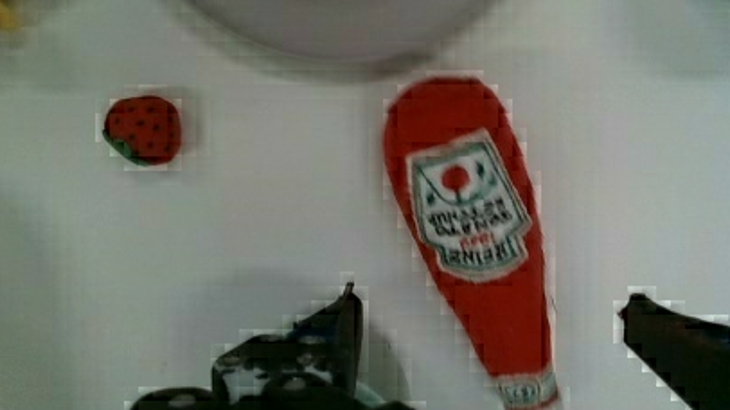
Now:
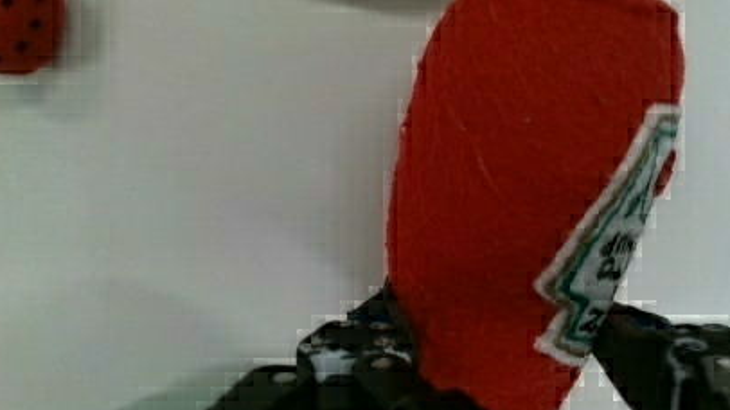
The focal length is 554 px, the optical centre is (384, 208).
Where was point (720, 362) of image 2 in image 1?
on the gripper
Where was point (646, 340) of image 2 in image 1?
on the gripper
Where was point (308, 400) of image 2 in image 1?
on the gripper
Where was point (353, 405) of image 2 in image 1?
on the gripper
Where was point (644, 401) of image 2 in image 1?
on the gripper
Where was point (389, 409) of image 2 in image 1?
on the gripper
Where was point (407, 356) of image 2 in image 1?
on the gripper
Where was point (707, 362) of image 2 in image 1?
on the gripper
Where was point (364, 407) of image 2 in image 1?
on the gripper
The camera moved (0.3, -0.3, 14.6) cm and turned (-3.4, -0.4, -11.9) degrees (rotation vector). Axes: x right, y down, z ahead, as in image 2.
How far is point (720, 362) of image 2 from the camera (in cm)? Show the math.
Match in image 1: it moves with the camera, so can't triangulate
Depth by eye ≈ 11.2 cm
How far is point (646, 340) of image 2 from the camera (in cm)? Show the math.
Match in image 1: it moves with the camera, so can't triangulate
Depth by eye ≈ 12.9 cm
